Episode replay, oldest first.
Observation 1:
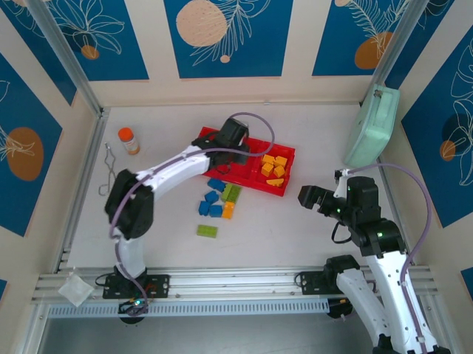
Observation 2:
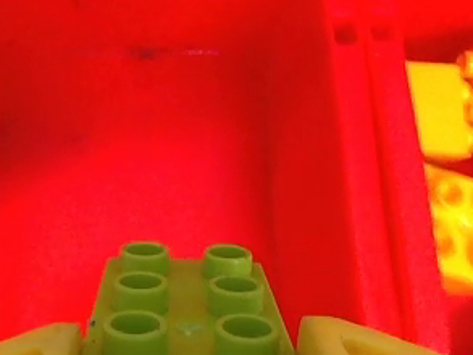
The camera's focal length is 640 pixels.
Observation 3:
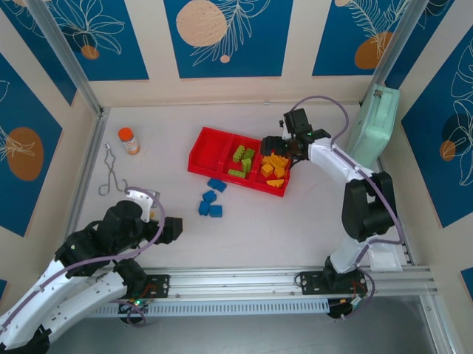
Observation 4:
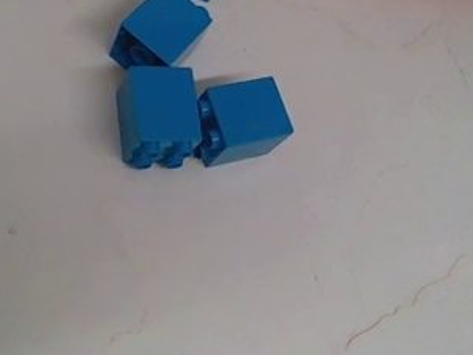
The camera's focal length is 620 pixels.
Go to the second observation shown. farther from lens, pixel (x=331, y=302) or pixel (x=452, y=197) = pixel (x=452, y=197)
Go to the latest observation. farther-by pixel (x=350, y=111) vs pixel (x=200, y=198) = 5.3 centimeters
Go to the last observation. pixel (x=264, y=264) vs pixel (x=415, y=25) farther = pixel (x=415, y=25)
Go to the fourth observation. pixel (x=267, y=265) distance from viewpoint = 31.9 centimeters
